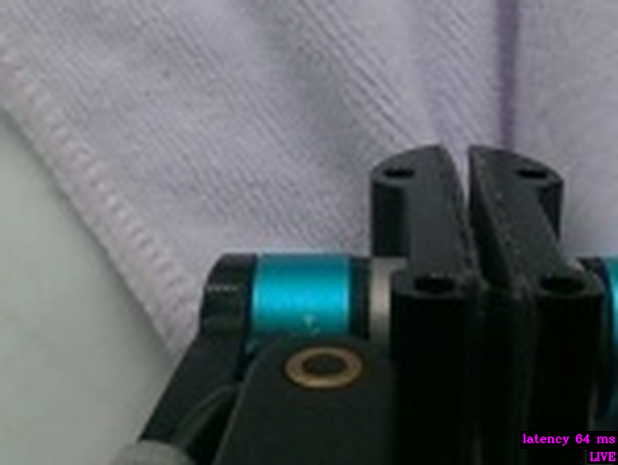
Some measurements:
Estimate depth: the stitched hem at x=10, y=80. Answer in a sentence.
It's about 11.2 centimetres away.
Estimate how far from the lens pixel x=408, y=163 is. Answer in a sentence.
It's roughly 9.8 centimetres from the lens.
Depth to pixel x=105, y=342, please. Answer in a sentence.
It's roughly 11.7 centimetres from the lens.
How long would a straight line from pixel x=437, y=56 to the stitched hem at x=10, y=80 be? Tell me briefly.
Looks like 5.4 centimetres.
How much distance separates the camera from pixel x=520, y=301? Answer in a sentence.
I'd say 7.6 centimetres.
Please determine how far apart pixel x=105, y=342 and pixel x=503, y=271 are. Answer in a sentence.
The distance is about 5.7 centimetres.
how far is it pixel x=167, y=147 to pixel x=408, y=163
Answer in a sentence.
It's about 2.9 centimetres.
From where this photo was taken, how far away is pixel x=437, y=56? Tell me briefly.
Roughly 11.8 centimetres from the viewpoint.
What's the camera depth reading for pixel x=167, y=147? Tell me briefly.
Depth: 10.8 centimetres.
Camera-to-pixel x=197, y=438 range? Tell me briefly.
Roughly 7.3 centimetres.
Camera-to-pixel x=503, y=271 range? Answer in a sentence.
The camera is 8.1 centimetres from pixel x=503, y=271.
